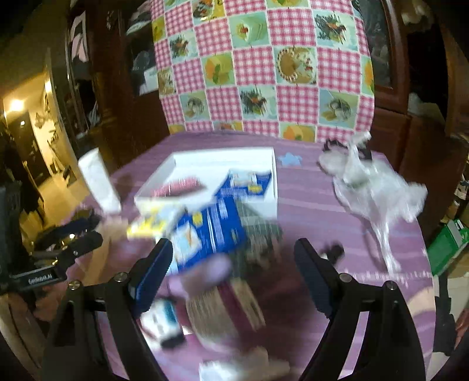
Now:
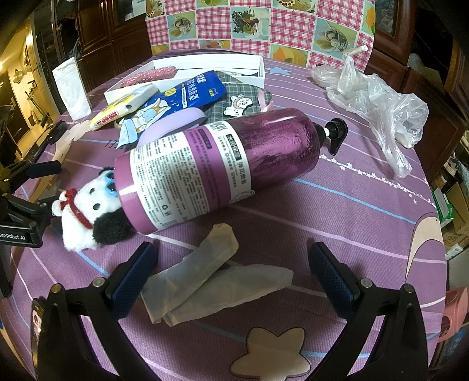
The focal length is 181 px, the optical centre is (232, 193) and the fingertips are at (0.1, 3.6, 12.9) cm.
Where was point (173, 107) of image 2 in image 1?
[204, 246]
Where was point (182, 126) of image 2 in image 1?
[218, 283]
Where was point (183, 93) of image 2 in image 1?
[209, 226]
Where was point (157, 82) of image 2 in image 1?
[184, 200]
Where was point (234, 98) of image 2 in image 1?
[252, 238]
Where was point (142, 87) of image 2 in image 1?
[172, 209]
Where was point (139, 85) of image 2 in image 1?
[167, 201]
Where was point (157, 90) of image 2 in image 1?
[185, 208]
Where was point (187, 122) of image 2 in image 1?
[221, 279]
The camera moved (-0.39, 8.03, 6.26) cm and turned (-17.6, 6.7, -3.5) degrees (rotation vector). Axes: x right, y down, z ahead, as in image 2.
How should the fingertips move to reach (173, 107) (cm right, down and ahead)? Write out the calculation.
Match in image 1: (204, 246)
Lens distortion: too large to triangulate
Depth ≈ 16.0 cm
Right of the camera ≈ -5.9 cm
Down from the camera ≈ -8.6 cm
From the fingertips = (right, down, depth) - fingertips = (-5.9, -8.6, 16.0) - (0.1, 3.6, 12.9) = (-6.0, -12.2, 3.1) cm
Between the fingers? no
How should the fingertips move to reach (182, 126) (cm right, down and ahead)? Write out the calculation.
Match in image 1: (218, 283)
Lens distortion: too large to triangulate
Depth ≈ 11.9 cm
Right of the camera ≈ -3.5 cm
Down from the camera ≈ -4.7 cm
From the fingertips = (right, down, depth) - fingertips = (-3.5, -4.7, 11.9) - (0.1, 3.6, 12.9) = (-3.6, -8.3, -1.0) cm
Between the fingers? no
